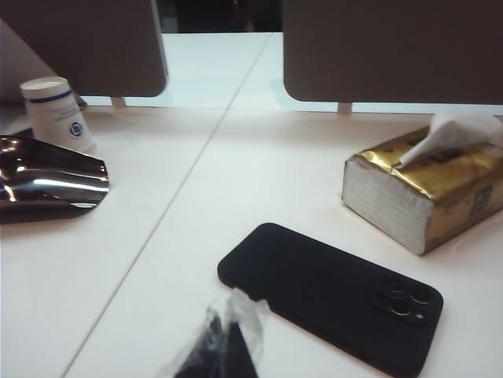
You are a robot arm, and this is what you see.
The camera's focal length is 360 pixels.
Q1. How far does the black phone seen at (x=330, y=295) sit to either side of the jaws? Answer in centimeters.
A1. Should be 6.1 centimetres to the right.

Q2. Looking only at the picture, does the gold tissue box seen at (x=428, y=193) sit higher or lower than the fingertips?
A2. In the picture, the gold tissue box seen at (x=428, y=193) appears higher than the fingertips.

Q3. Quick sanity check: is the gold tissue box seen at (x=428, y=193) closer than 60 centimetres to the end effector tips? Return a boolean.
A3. True

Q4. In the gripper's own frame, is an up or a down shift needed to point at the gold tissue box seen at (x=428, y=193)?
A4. You'd move down.

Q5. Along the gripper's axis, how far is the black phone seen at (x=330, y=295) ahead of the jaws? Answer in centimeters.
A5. Approximately 12.9 centimetres.

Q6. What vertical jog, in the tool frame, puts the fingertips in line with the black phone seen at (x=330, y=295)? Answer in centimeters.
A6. It's 11.6 centimetres down.

